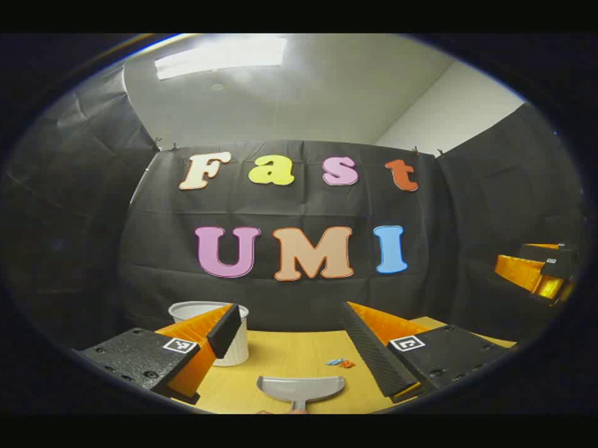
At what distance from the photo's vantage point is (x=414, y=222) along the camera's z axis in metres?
0.797

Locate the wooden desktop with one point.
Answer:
[291,354]

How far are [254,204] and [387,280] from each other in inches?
25.70

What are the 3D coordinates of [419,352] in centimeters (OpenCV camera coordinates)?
(4.9, 5.8, 5.1)

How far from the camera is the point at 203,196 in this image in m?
0.785

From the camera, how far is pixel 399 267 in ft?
2.427

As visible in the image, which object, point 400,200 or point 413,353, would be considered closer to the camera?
point 413,353

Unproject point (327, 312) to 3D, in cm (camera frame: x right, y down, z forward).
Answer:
(11.2, 38.3, 68.2)

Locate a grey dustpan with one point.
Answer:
(300, 386)

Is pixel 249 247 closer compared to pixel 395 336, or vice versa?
pixel 395 336

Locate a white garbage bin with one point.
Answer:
(238, 348)

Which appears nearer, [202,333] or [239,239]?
[202,333]

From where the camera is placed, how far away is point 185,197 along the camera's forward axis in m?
0.778

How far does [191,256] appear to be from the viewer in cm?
70.9

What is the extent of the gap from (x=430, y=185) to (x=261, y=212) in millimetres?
857

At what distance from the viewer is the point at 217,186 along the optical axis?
31.55 inches

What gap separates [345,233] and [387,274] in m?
0.267

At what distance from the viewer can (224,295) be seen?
0.677 metres

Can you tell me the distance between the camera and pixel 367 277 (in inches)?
28.56

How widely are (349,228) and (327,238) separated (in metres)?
0.100
